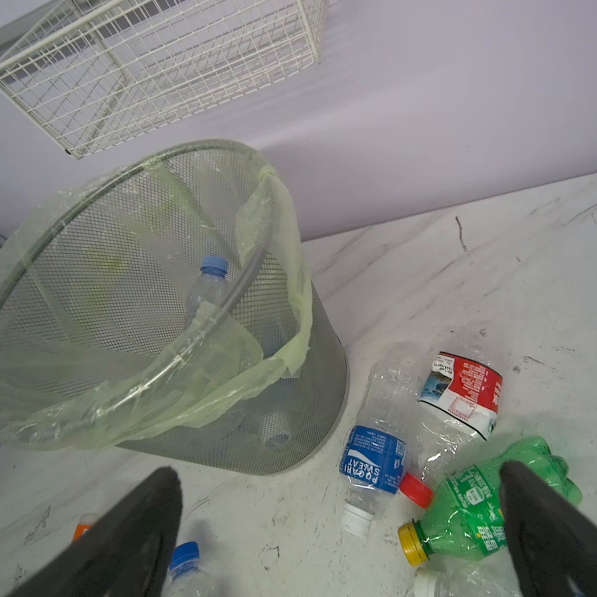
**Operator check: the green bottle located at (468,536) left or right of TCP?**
Right

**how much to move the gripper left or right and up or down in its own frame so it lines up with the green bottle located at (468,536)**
Right: 11.3 cm and down: 21.4 cm

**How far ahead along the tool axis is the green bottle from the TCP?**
10.7 cm

